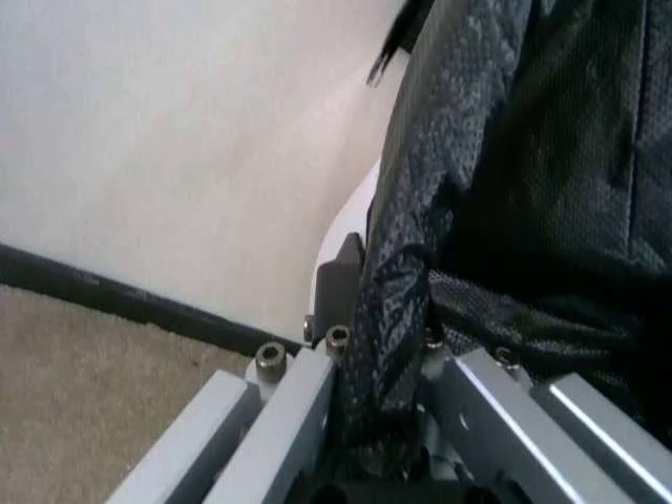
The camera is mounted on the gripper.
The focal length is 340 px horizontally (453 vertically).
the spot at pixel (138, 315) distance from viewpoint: 19.5 in
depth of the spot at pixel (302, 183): 15.2 in
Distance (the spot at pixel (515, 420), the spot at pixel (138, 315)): 21.2 in
